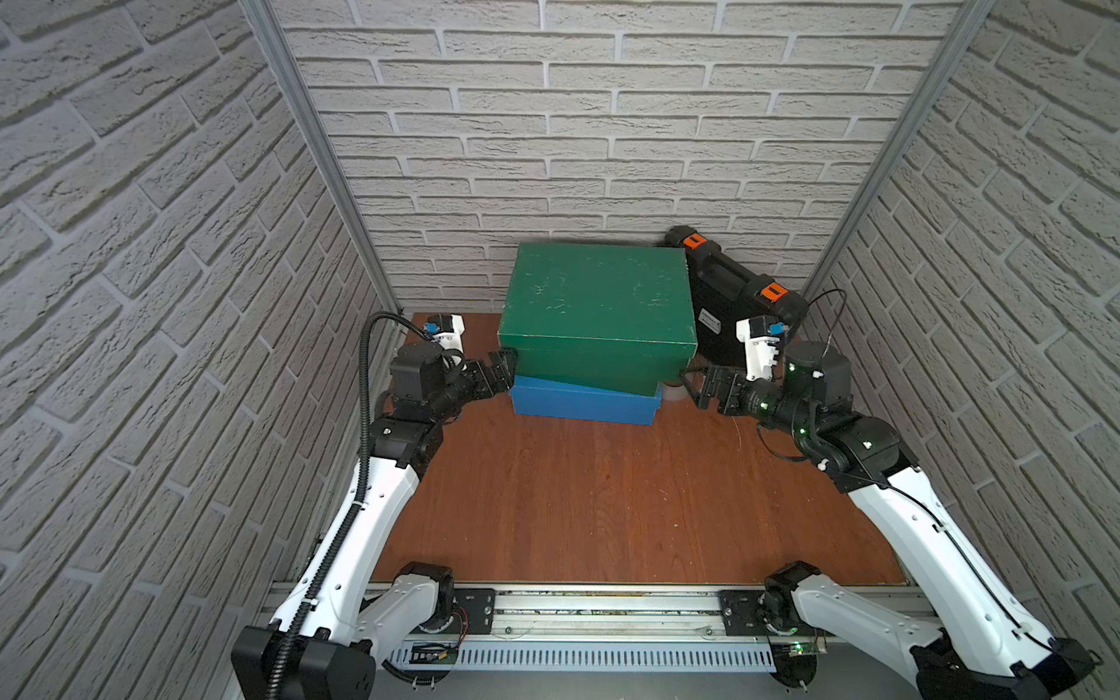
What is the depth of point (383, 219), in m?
1.04
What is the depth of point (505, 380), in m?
0.66
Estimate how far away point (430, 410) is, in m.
0.58
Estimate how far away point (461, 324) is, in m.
0.68
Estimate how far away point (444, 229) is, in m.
1.07
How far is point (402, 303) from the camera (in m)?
1.25
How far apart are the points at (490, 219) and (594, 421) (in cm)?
55.8
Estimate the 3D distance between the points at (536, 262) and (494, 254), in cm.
34.2
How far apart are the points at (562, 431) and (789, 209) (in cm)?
76.7
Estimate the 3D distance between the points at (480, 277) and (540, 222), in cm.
24.3
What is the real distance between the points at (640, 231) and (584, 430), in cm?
51.5
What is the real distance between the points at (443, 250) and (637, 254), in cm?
55.4
